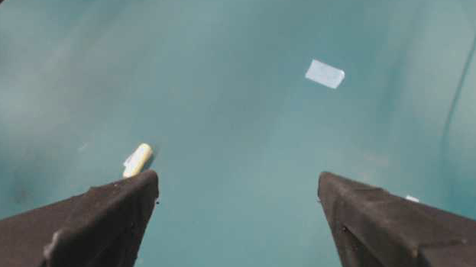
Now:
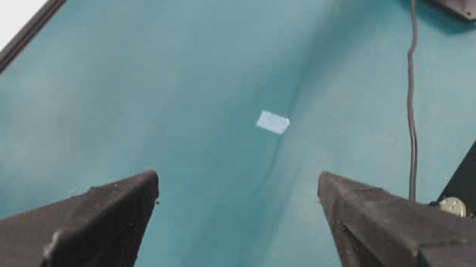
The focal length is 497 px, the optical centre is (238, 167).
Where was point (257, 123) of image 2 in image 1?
[307, 75]
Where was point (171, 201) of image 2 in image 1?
[204, 165]
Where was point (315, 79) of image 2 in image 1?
[375, 25]
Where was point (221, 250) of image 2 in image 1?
[264, 226]
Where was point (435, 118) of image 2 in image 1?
out of view
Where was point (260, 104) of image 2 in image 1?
[309, 52]
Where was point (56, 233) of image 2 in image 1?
on the gripper
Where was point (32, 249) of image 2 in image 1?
on the gripper
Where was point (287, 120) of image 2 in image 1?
[342, 72]
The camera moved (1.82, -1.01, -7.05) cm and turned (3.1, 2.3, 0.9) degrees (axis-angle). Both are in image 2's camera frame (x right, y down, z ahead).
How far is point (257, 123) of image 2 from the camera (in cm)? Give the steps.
In image 1: (307, 75)
Lens distortion: small
With the camera's turn undone = (307, 75) rotated by (-3.1, -2.3, -0.9) degrees = (285, 102)
Parallax in x = 285 - 257 = 28 px
Pixels from centre = 285 - 238 = 47 px
Depth = (focal length * move right - pixels from centre * move ahead) / parallax = (497 * 1.82 - 47 * (-7.05)) / 28 = (904.54 - (-331.35)) / 28 = 1235.89 / 28 = 44.1 cm
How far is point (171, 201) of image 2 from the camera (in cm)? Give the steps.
In image 1: (204, 165)
Lens distortion: small
With the camera's turn undone = (204, 165) rotated by (-3.1, -2.3, -0.9) degrees = (184, 193)
Parallax in x = 184 - 171 = 13 px
Pixels from centre = 184 - 238 = -54 px
Depth = (focal length * move right - pixels from centre * move ahead) / parallax = (497 * 1.82 - (-54) * (-7.05)) / 13 = (904.54 - 380.7) / 13 = 523.84 / 13 = 40.3 cm
